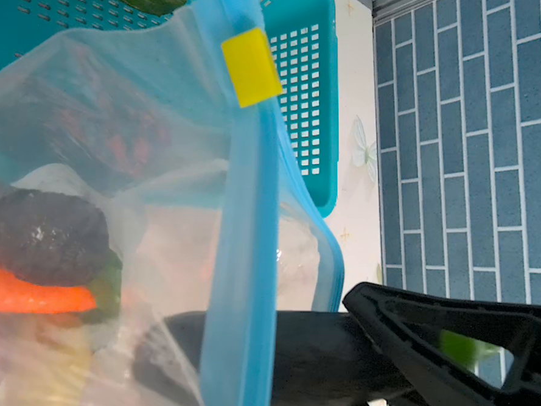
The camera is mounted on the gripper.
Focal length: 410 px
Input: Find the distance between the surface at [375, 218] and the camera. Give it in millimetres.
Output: 753 millimetres
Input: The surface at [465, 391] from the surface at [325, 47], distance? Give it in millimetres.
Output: 377 millimetres
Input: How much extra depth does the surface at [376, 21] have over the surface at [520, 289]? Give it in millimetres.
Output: 160 millimetres
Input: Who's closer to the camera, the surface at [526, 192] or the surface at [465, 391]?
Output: the surface at [465, 391]
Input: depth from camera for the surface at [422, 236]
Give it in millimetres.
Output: 781 millimetres
